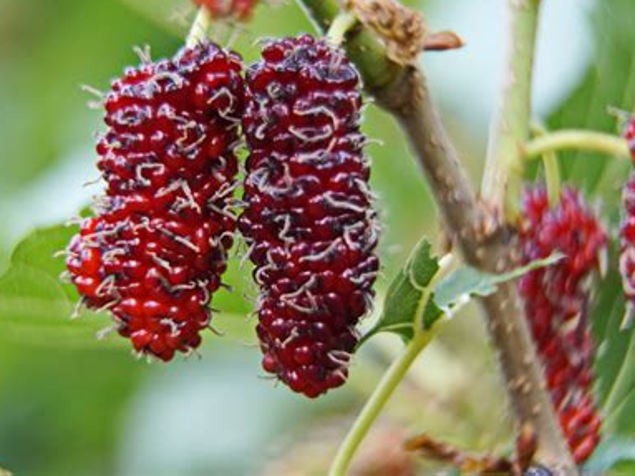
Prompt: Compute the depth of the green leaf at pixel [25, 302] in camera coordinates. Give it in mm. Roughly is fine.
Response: 229 mm

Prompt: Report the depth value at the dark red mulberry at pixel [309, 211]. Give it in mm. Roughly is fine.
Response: 185 mm

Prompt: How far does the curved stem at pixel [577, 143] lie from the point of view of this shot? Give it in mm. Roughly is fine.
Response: 210 mm

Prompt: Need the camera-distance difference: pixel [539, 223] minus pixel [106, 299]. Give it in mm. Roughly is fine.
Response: 30 mm

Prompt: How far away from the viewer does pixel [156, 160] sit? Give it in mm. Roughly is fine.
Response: 187 mm

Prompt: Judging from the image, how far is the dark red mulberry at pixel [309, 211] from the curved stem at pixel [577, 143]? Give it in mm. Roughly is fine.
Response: 37 mm

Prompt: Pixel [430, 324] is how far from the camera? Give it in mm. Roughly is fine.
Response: 203 mm

